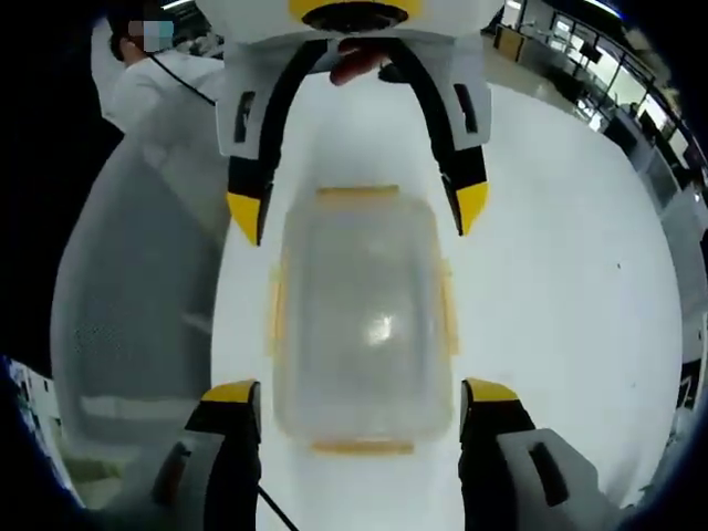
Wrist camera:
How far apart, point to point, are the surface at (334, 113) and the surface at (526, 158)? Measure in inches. around 12.7in
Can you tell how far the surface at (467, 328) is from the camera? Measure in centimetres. around 20.0cm
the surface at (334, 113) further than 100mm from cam yes
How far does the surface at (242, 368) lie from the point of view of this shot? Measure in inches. around 7.9in
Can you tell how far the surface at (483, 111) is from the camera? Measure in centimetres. around 7.2cm
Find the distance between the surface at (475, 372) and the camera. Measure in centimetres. around 18.6cm
